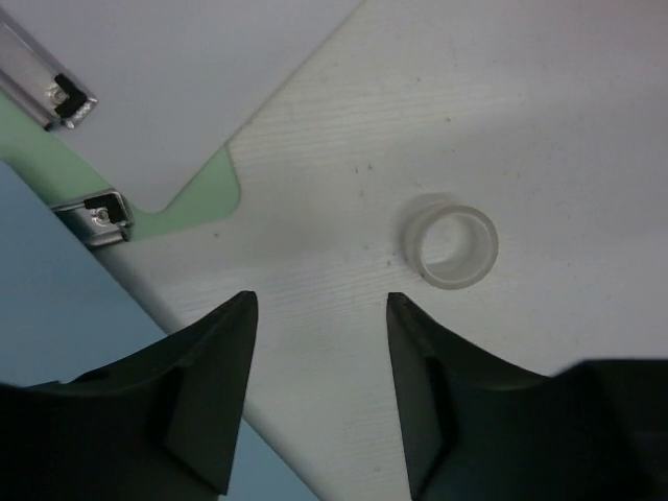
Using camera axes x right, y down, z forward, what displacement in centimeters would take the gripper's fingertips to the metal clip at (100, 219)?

[-12.1, -3.6, 6.8]

